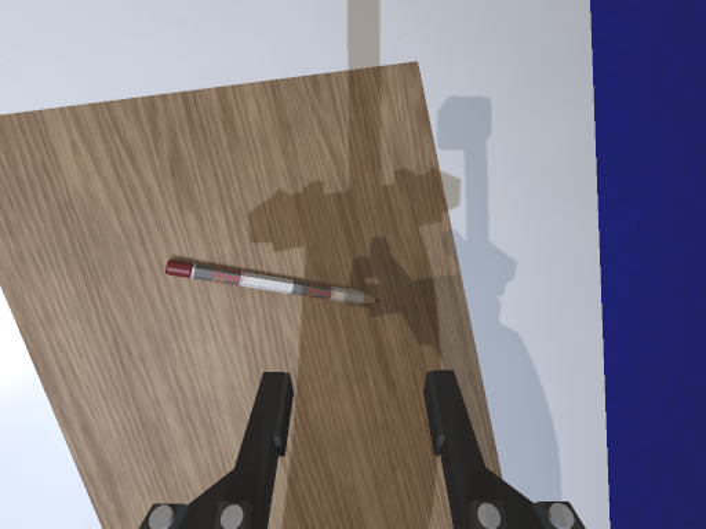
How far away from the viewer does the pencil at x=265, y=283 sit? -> 243 mm
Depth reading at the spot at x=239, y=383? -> 251 mm
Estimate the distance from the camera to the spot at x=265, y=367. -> 256 mm
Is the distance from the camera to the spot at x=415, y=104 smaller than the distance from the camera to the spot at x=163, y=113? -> no
